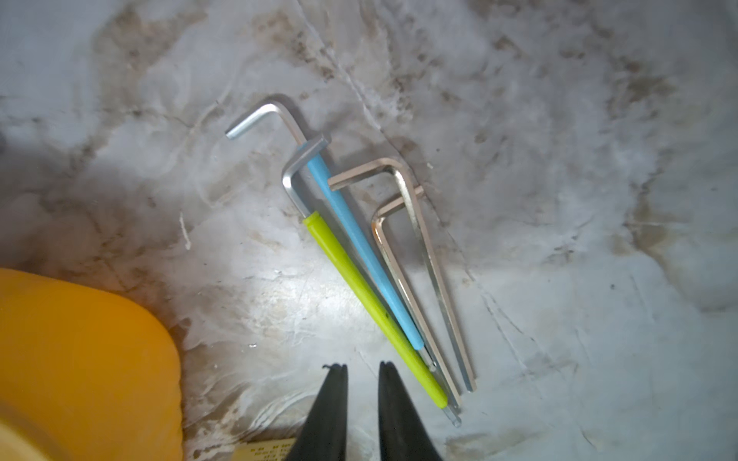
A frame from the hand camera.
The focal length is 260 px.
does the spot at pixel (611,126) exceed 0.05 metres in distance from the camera yes
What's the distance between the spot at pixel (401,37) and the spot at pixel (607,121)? A string stretched from the spot at pixel (401,37) to the spot at pixel (607,121) would measure 0.088 metres.
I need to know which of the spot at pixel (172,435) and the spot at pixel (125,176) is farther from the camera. Out of the spot at pixel (172,435) and the spot at pixel (125,176), the one further from the camera is the spot at pixel (172,435).
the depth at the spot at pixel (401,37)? Looking through the camera, the spot at pixel (401,37) is about 0.098 metres away.
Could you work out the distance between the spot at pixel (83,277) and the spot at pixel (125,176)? Straight-line distance, the spot at pixel (83,277) to the spot at pixel (125,176): 0.061 metres.
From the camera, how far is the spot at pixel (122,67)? In this image, the depth of the spot at pixel (122,67) is roughly 0.106 metres.
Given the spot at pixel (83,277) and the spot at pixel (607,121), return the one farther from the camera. Looking at the spot at pixel (83,277) and the spot at pixel (607,121), the one further back is the spot at pixel (83,277).
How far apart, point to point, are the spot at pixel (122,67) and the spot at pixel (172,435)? The direct distance between the spot at pixel (122,67) and the spot at pixel (172,435) works out to 0.170 metres.
